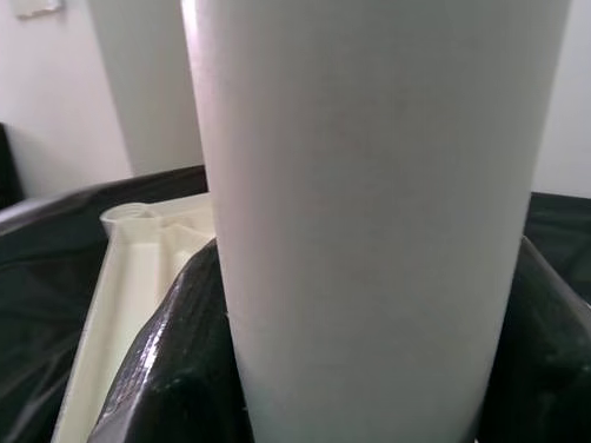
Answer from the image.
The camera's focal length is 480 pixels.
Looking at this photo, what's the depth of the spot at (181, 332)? About 0.062 m.
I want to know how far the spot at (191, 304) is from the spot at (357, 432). About 0.027 m.
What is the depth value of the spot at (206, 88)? About 0.054 m.
